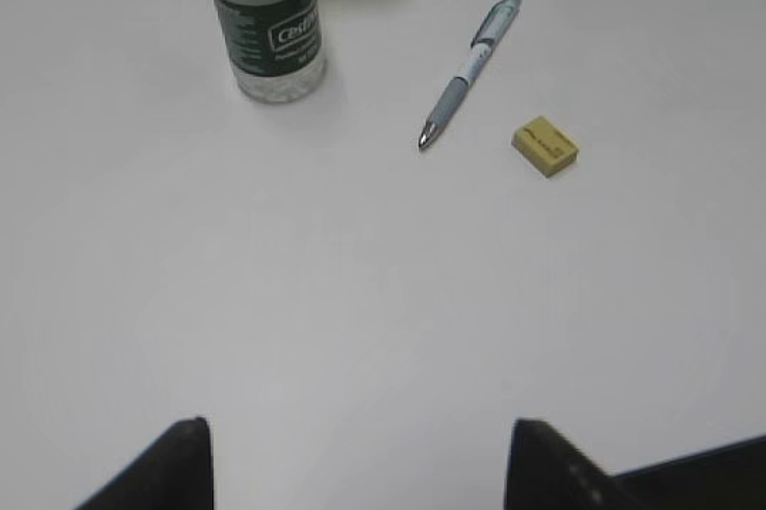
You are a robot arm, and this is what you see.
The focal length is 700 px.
How wide does the small yellow eraser block measure?
3.5 centimeters
How far is the grey-gripped white pen from me, looking through this camera?
43.2 centimeters
